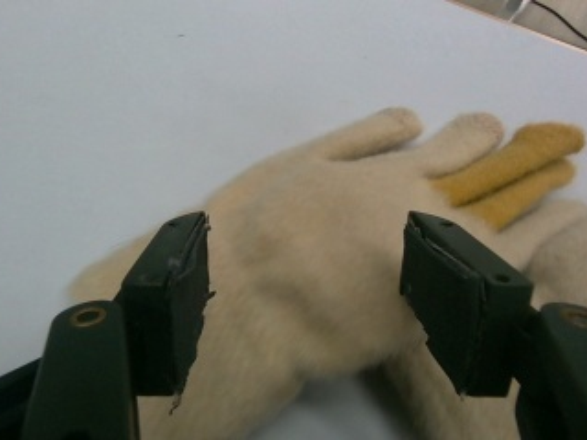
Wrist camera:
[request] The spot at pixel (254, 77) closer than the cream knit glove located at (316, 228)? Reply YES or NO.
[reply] NO
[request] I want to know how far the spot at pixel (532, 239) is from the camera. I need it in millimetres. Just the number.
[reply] 154
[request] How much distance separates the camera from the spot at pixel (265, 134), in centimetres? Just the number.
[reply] 18.6
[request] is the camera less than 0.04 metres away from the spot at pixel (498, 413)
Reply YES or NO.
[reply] NO
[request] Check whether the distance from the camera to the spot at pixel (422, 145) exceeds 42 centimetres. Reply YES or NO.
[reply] NO
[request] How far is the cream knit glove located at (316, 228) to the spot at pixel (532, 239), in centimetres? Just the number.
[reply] 9.4
